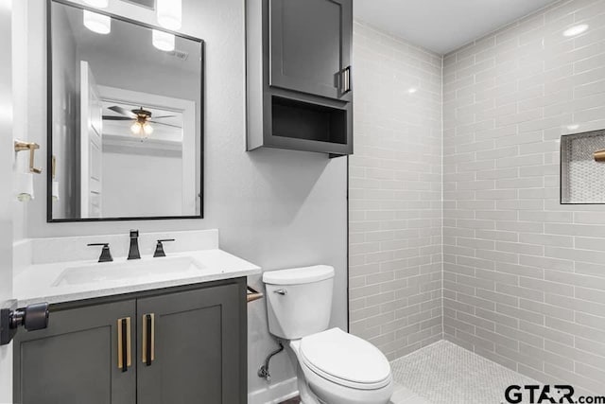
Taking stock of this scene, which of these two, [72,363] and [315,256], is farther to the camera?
[315,256]

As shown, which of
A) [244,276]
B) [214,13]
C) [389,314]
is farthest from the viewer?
[389,314]

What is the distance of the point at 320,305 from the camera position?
1.80 metres

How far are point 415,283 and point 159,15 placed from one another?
2478 mm

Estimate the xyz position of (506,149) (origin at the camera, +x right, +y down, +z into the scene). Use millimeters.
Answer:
(1484, -379, 2270)

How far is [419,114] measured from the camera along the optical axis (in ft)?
8.41

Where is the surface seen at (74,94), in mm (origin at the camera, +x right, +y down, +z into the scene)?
(-1037, -490, 1416)

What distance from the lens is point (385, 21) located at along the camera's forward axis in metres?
2.24

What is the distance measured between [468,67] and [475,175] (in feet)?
2.89

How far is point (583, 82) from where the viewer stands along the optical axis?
75.2 inches

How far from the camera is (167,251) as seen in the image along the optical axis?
1.56 metres

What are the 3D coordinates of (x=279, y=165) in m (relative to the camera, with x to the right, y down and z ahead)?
(-0.14, -0.23, 1.91)

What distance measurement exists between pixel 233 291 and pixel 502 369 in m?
2.17

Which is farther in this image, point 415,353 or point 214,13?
point 415,353

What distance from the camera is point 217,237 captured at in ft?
5.57

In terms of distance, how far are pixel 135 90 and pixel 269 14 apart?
0.77m

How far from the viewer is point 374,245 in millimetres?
2320

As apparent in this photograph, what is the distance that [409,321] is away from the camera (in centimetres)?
250

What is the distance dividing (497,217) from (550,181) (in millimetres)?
413

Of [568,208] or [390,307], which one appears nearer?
[568,208]

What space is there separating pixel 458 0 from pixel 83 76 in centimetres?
221

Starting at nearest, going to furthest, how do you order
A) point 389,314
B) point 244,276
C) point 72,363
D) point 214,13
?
point 72,363, point 244,276, point 214,13, point 389,314

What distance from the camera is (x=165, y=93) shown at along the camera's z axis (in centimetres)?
162
